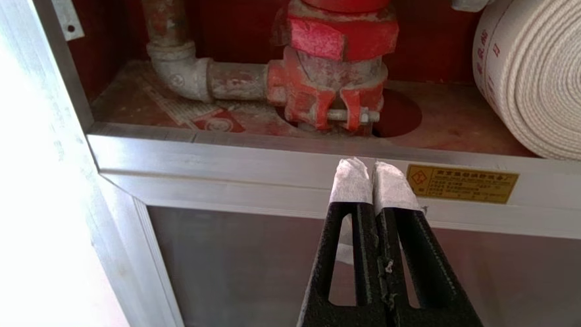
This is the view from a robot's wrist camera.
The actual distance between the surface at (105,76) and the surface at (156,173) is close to 0.112 m.
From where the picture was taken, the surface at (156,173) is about 0.388 m away.
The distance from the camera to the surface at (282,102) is 0.408 m.
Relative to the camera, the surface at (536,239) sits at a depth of 0.379 m.
